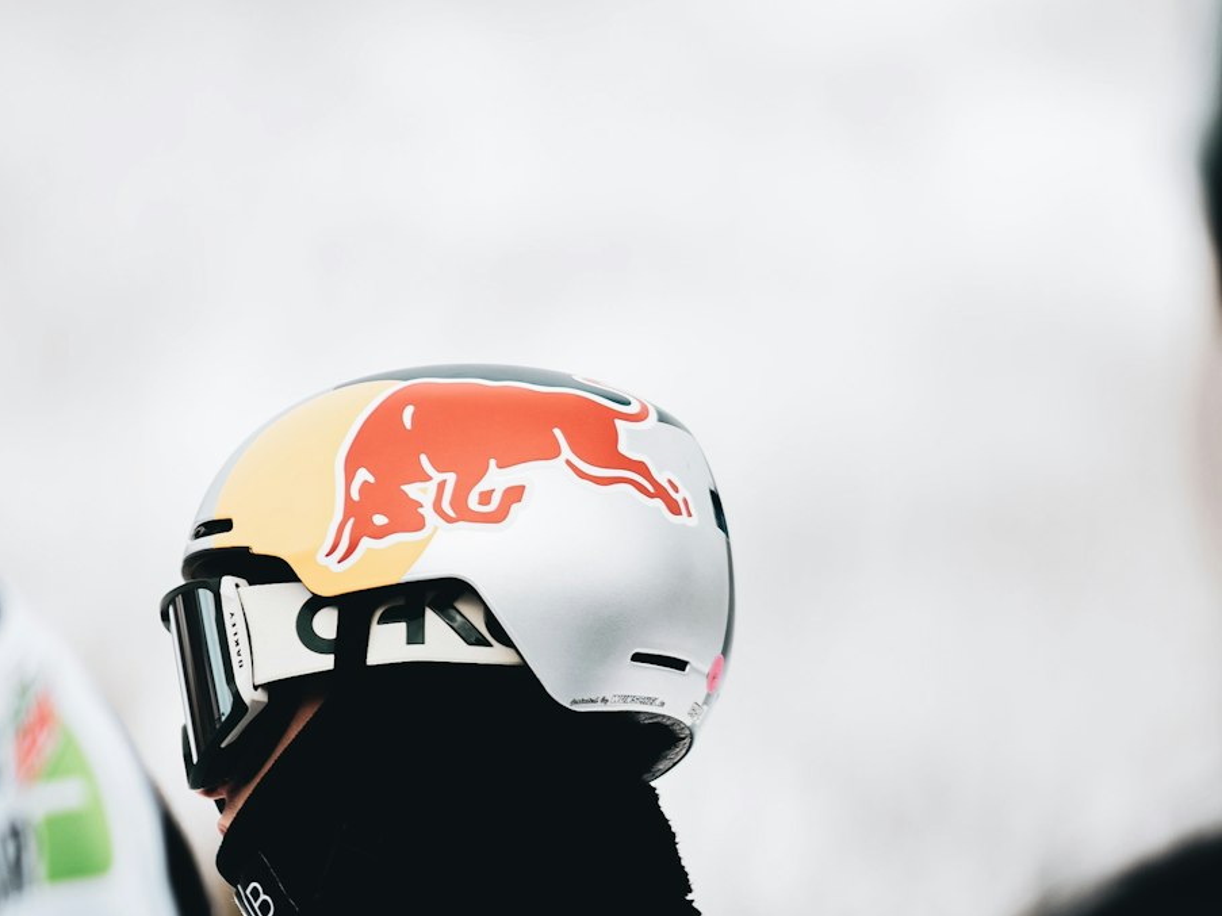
Question: From end to end, how long is the white ski helmet at column 458, row 554?
Answer: ~0.27 m

